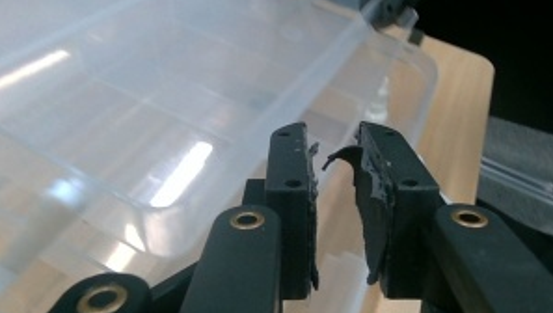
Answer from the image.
**Compute the depth of pixel x=544, y=90 in camera coordinates. Tell me briefly.**
About 113.5 cm.

**quick q: pixel x=390, y=166 under 4 cm from the cam? (Y/N)**
N

**Is the distance from the camera to pixel x=429, y=75 greater than the distance to pixel x=505, y=43? (Y/N)**
N

**how far apart pixel x=505, y=43 and pixel x=395, y=274
Tell me briefly.**
Around 121.8 cm, point to point.

**Along the viewing direction, how far away is pixel x=550, y=183? Answer in a sentence.**
I'd say 132.5 cm.

**Does pixel x=458, y=174 appear deeper in the image than pixel x=395, y=274? (Y/N)**
Y

**Between pixel x=544, y=90 and pixel x=550, y=183, what's the distance? Tell me briefly.**
roughly 37.8 cm

**Estimate the true distance between pixel x=429, y=75 and pixel x=458, y=174. Tell me briefly.**
Close to 12.1 cm.

